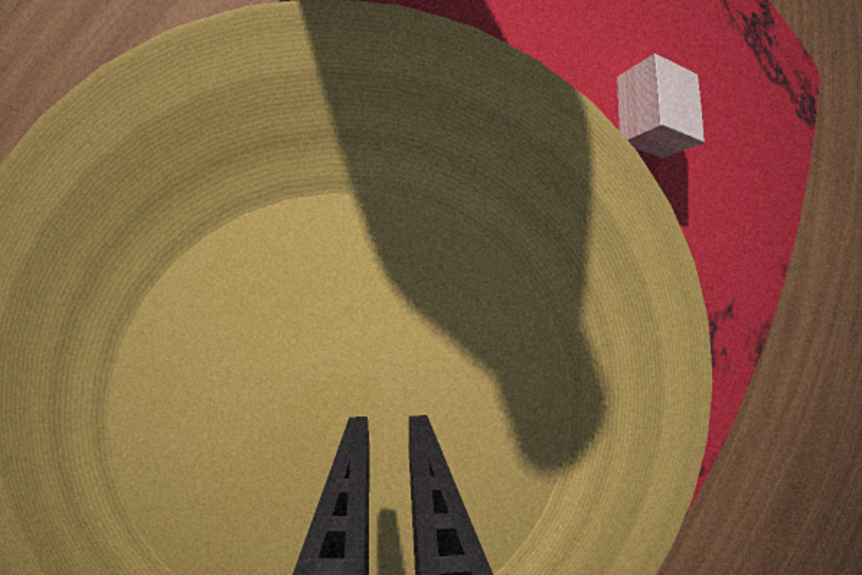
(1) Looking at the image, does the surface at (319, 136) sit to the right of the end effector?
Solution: no
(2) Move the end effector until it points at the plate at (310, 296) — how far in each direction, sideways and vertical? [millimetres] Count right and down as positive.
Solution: [-20, -12]
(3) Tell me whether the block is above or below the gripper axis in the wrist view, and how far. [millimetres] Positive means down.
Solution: -61
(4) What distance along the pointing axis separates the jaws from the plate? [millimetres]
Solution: 37
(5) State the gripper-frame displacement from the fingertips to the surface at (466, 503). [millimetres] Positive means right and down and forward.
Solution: [24, 47, 10]
